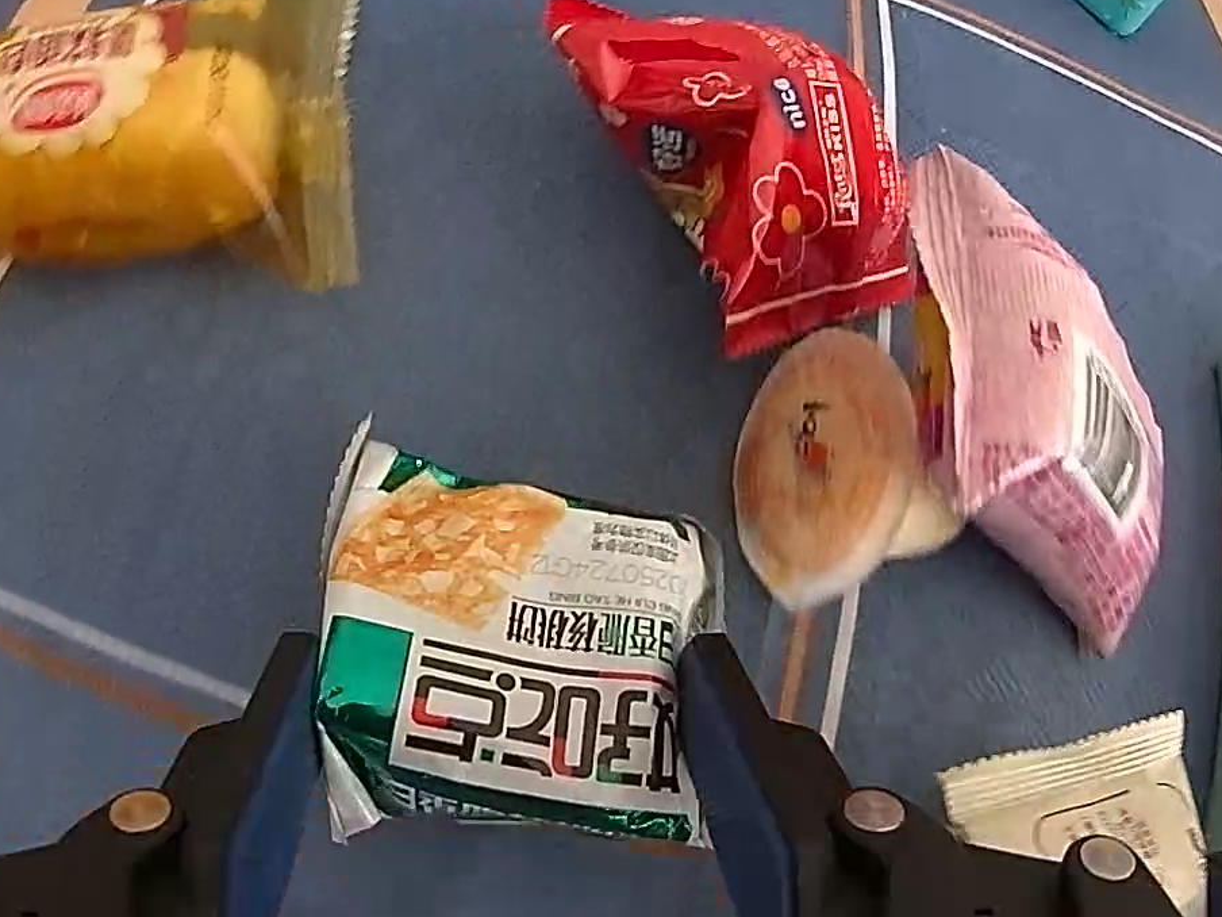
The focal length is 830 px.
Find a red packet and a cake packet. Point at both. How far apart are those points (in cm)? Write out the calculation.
Red packet: pixel (752, 131), depth ≈ 13.5 cm
Cake packet: pixel (503, 632), depth ≈ 11.6 cm
Offset in the image plane ≈ 9.3 cm
Depth offset = 13.5 − 11.6 = 1.9 cm
Straight-line distance = √(offset in the image plane² + depth offset²) = √(9.3² + 1.9²) = 9.5 cm
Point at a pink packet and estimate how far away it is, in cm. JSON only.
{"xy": [1037, 418], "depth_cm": 9.5}
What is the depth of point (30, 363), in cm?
15.8
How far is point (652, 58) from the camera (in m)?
0.14
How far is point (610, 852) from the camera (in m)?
0.13
